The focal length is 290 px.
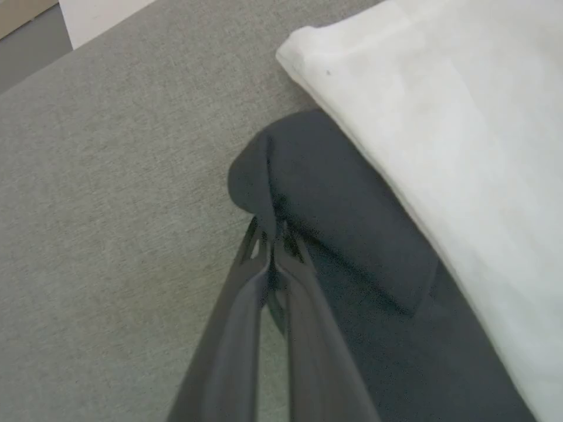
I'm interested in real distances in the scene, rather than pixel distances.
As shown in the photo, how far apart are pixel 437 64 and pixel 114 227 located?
0.172 m

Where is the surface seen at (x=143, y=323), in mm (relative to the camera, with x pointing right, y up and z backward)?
(-70, -57, -142)

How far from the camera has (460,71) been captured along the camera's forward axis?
0.414 ft

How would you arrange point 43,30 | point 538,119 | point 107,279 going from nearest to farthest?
point 538,119 → point 107,279 → point 43,30

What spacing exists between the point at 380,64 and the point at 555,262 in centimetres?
11.0

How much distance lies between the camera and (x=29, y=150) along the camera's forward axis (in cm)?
15.3

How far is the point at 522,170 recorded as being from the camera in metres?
0.122

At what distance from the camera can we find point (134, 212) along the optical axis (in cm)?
14.3

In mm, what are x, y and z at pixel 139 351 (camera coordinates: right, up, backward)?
(-73, -72, -143)

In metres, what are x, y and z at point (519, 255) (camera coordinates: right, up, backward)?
(0.096, -0.018, -0.121)

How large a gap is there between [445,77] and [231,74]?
0.097 m

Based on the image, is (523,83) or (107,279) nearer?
(523,83)

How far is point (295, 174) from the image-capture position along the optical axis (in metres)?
0.118

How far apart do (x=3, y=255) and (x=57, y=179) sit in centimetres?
6.0

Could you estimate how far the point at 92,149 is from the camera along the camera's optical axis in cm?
14.7

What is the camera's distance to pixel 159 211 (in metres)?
0.141

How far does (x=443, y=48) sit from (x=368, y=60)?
32 millimetres

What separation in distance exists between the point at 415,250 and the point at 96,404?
18.0 centimetres

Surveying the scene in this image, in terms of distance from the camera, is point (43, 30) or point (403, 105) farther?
point (43, 30)

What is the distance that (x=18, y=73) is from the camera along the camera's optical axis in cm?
54.7

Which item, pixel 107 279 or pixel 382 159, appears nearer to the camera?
pixel 382 159

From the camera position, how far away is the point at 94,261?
14.6cm

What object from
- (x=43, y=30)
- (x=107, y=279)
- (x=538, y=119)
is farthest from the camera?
(x=43, y=30)
